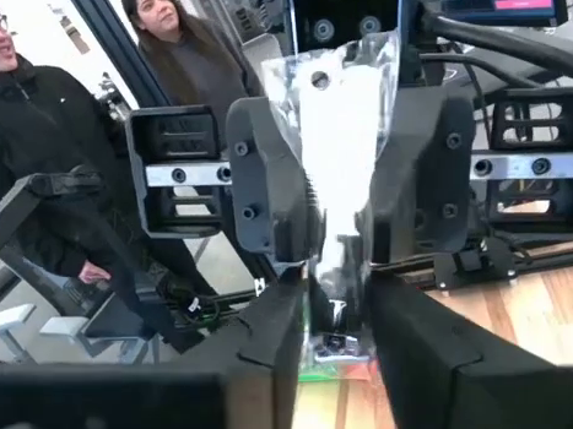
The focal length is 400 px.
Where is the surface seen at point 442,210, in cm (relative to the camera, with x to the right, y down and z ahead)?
(5.6, -0.2, 14.0)

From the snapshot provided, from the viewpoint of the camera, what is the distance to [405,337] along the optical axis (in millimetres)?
76

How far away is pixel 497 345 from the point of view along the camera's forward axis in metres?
0.063

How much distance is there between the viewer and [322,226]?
0.096 metres

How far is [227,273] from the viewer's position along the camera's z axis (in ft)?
8.435

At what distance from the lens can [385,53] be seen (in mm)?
95

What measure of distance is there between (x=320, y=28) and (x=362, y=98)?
0.077 m

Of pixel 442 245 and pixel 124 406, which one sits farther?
pixel 442 245

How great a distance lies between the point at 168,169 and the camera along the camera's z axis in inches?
6.70

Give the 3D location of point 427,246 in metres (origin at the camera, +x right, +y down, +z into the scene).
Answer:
(0.051, 0.012, 0.143)

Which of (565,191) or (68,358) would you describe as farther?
(68,358)

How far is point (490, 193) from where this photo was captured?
157mm

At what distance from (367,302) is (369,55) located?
60 millimetres

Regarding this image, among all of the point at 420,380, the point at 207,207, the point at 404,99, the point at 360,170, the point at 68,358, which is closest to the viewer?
the point at 420,380

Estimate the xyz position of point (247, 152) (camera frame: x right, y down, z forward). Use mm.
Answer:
(-14, -23, 145)

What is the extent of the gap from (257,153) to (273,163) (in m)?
0.032

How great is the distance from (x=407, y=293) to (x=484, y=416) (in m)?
0.037

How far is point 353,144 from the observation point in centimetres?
9.5

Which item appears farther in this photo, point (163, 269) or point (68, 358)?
point (68, 358)

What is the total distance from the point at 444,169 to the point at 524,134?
0.139 feet

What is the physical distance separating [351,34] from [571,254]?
63.2 centimetres

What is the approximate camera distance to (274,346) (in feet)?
0.207

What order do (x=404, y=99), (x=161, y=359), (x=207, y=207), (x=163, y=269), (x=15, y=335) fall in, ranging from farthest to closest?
1. (x=161, y=359)
2. (x=15, y=335)
3. (x=163, y=269)
4. (x=207, y=207)
5. (x=404, y=99)
